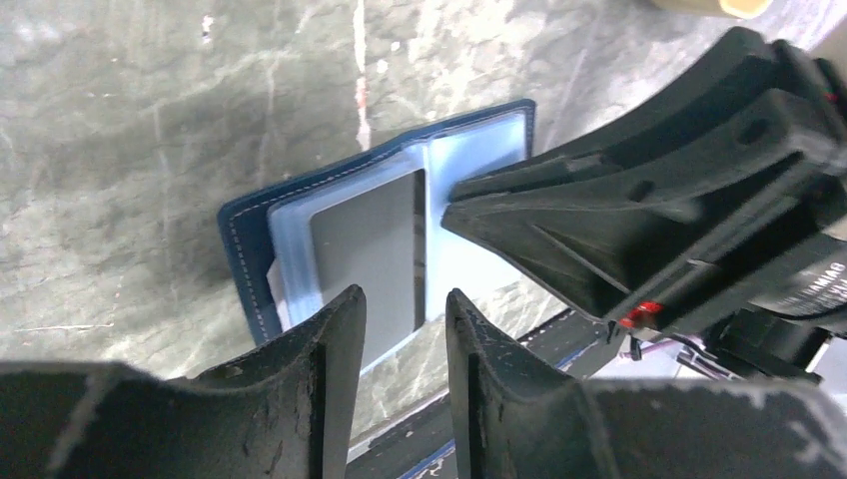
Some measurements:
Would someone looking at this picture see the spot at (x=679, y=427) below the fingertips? Yes.
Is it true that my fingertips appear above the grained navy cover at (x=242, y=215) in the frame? No.
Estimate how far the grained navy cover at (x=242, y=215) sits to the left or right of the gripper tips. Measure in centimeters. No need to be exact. 5 centimeters left.
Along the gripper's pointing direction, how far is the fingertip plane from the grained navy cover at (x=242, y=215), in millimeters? The grained navy cover at (x=242, y=215): 17 millimeters.
